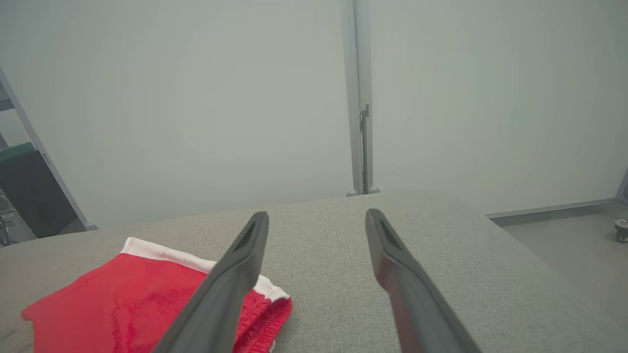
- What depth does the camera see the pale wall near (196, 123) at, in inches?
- 27.1 in
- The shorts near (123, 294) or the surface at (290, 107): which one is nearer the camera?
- The shorts near (123, 294)
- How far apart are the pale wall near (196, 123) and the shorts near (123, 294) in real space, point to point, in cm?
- 50.9 cm
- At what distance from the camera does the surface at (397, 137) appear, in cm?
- 73.0 cm
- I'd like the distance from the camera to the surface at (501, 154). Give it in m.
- 0.769 m
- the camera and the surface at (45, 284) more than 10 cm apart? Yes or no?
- Yes
